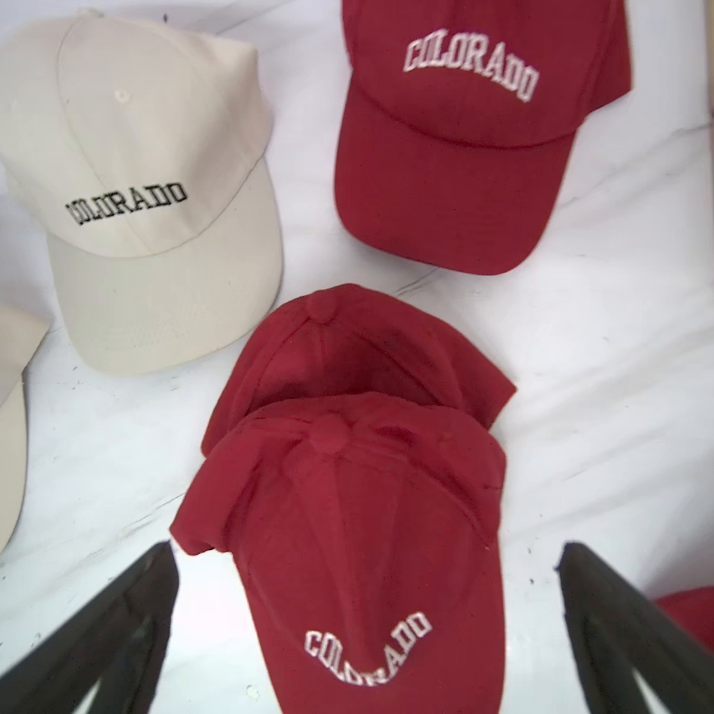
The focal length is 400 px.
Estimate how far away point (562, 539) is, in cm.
26.4
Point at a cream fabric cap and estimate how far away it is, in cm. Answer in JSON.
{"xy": [128, 117], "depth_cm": 21.9}
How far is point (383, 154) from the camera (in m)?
0.27
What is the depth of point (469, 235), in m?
0.26
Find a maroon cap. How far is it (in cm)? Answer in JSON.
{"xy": [346, 492], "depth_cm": 16.3}
